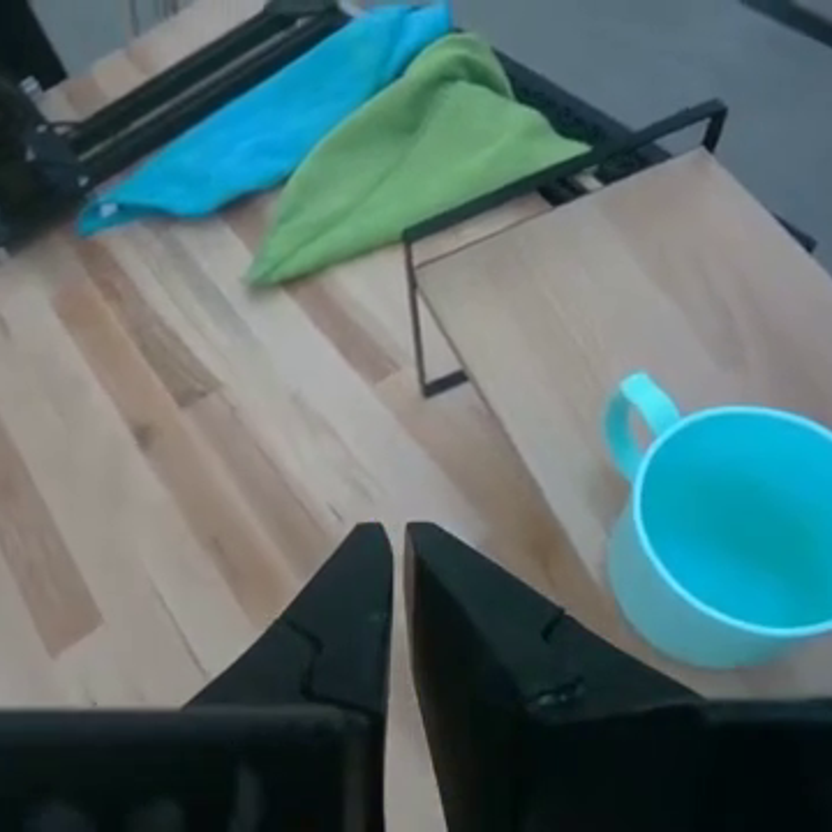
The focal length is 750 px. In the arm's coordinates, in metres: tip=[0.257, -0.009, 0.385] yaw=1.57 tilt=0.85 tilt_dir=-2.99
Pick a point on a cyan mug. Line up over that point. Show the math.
Cyan mug: at (747, 537)
Going straight down, the gripper lands at: (450, 752)
Error right in the image: about 0.134 m
Error up in the image: about 0.070 m
Image right, in the arm's axes = (cos(yaw), sin(yaw)) = (cos(1.57), sin(1.57)) = (0.001, 1.000)
Image up, in the arm's axes = (-sin(yaw), cos(yaw)) = (-1.000, 0.001)
Move = error right * image right + error up * image up = 0.134 * (0.001, 1.000) + 0.070 * (-1.000, 0.001) = (-0.070, 0.134) m
Goal = tip + move = (0.257, -0.009) + (-0.070, 0.134) = (0.187, 0.125) m
Length of the move = sqrt((-0.070)^2 + 0.134^2) = 0.151 m
Lined up to begin with (within 0.02 m)? 0.151 >= 0.02, so no
